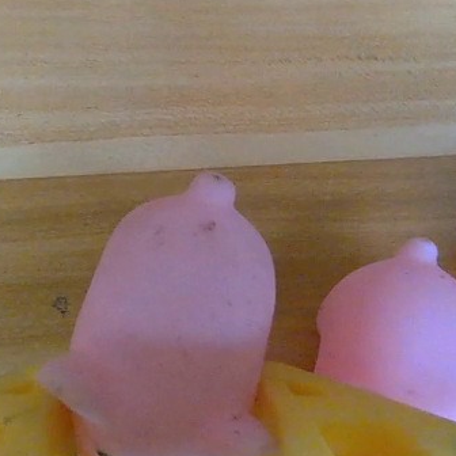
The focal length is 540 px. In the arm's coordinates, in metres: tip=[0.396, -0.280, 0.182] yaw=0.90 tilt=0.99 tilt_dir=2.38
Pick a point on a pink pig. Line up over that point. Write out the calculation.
Pink pig: pixel (177, 337)
Going straight down, the gripper lands at: (161, 385)
Offset right in the picture ≈ -0.001 m
Offset up in the picture ≈ 0.003 m
Picture right, in the arm's axes = (cos(yaw), sin(yaw)) = (cos(0.90), sin(0.90)) = (0.622, 0.783)
Picture up, in the arm's axes = (-sin(yaw), cos(yaw)) = (-0.783, 0.622)
Move = offset right × picture right + offset up × picture up = -0.001 × (0.622, 0.783) + 0.003 × (-0.783, 0.622) = (-0.003, 0.001) m
Target = tip + move = (0.396, -0.280) + (-0.003, 0.001) = (0.393, -0.279) m
Length of the move = √((-0.003)² + 0.001²) = 0.003 m
Lined up before the move (within 0.02 m)? 0.003 < 0.02, so yes
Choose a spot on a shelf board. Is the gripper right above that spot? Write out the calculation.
Shelf board: pixel (129, 25)
Going straight down, the gripper lands at: (161, 385)
Offset right in the picture ≈ -0.007 m
Offset up in the picture ≈ 0.099 m
Picture right, in the arm's axes = (cos(yaw), sin(yaw)) = (cos(0.90), sin(0.90)) = (0.622, 0.783)
Picture up, in the arm's axes = (-sin(yaw), cos(yaw)) = (-0.783, 0.622)
Move = offset right × picture right + offset up × picture up = -0.007 × (0.622, 0.783) + 0.099 × (-0.783, 0.622) = (-0.082, 0.056) m
Target = tip + move = (0.396, -0.280) + (-0.082, 0.056) = (0.314, -0.224) m
Length of the move = √((-0.082)² + 0.056²) = 0.099 m
Lined up (within 0.02 m)? 0.099 ≥ 0.02, so no
